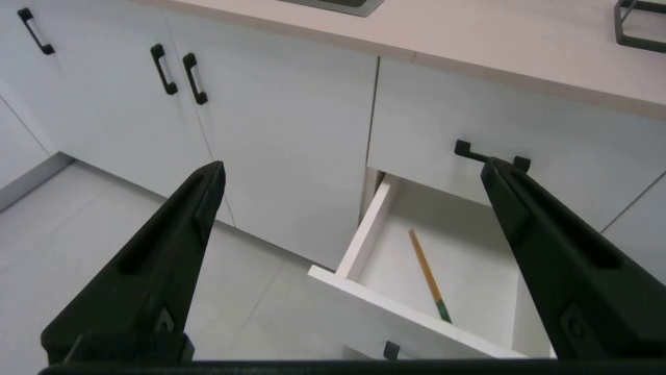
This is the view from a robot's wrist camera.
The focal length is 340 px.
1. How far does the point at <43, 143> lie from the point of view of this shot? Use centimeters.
The distance from the camera to the point at <43, 143> is 114.6cm.
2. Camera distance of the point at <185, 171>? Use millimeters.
The camera is separated from the point at <185, 171> by 894mm.
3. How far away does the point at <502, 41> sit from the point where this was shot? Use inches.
The estimated depth of the point at <502, 41> from the camera is 17.8in.
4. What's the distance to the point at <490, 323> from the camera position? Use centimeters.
Along the camera's viewing axis, the point at <490, 323> is 61.2cm out.
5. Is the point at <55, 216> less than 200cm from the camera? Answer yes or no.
yes
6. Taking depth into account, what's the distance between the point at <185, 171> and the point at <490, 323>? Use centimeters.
The estimated distance from the point at <490, 323> to the point at <185, 171> is 78.7cm.
